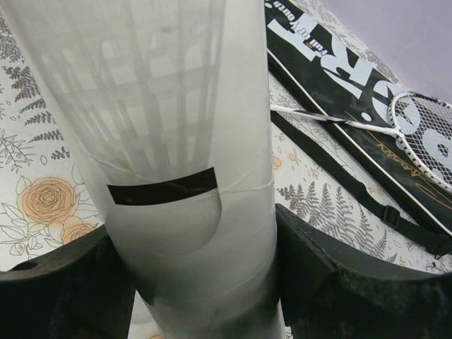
Prompt: Say the depth of the thin black strap at (441, 245). Use centimetres. Answer in JSON.
Response: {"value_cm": 35.4}

Prompt: Tell me the sideways offset of the thin black strap at (441, 245) relative to the end effector. Use centimetres. Answer in JSON. Use signs: + is right.
Response: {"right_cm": 27.4}

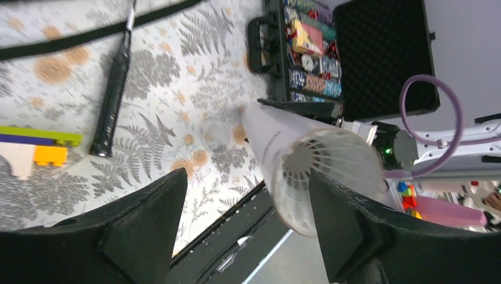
Prompt: Say the depth of the thin black strap at (13, 52). Use centimetres. Answer in JSON.
Response: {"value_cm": 33.1}

Prompt: Tell me the sideways offset of the thin black strap at (13, 52) relative to the end effector. Use centimetres. Answer in JSON. Positive means right.
Response: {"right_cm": -31.1}

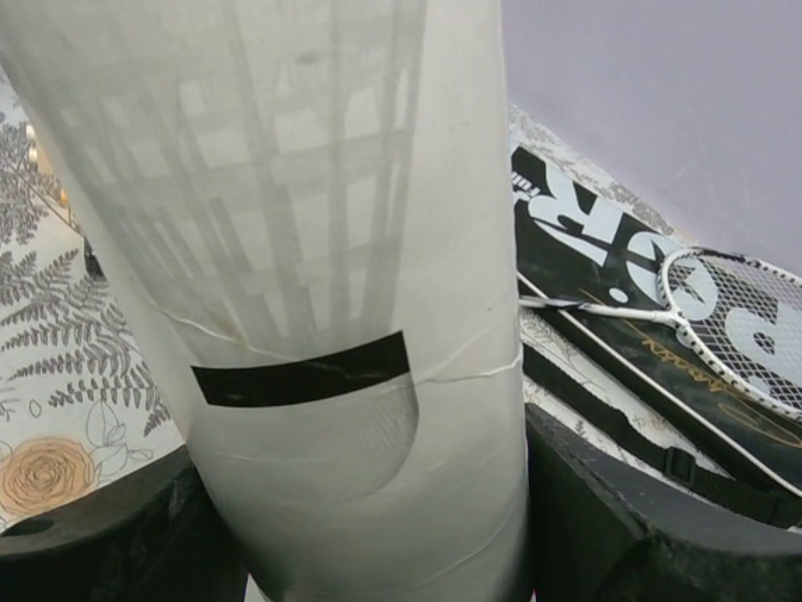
Prompt: Say the depth of the thin black strap at (776, 510). Use centimetres. Answer in JSON.
Response: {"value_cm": 38.6}

Prompt: Tell me the sideways offset of the thin black strap at (776, 510) relative to the end effector. Use centimetres. Answer in JSON. Positive means right.
Response: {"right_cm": 24.8}

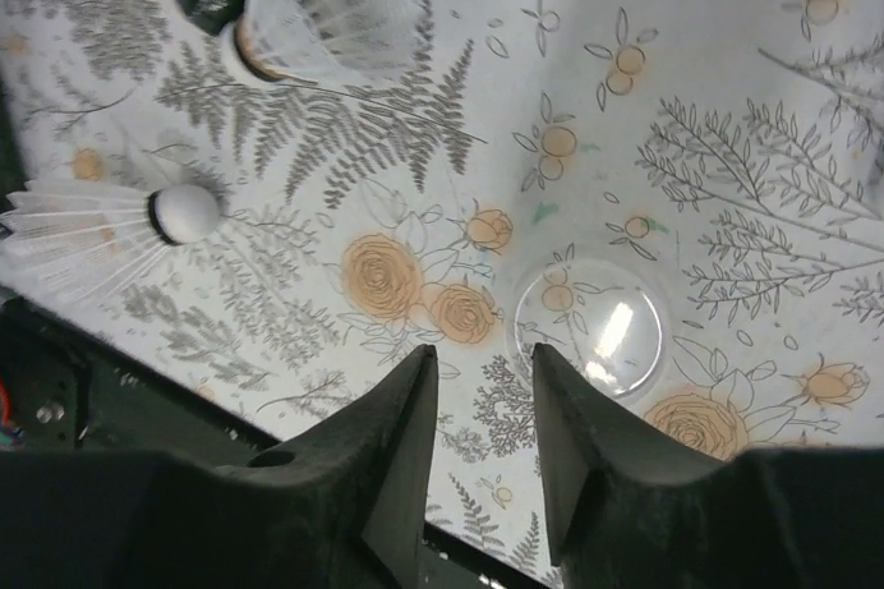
Prompt: Say the depth of the shuttlecock at (96, 230). Use centimetres. Answer in JSON.
Response: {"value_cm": 29.4}

Prompt: Tell me the sideways offset of the shuttlecock at (96, 230) relative to the end effector. Use centimetres. Answer in JSON. Positive means right.
Response: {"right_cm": -20.9}

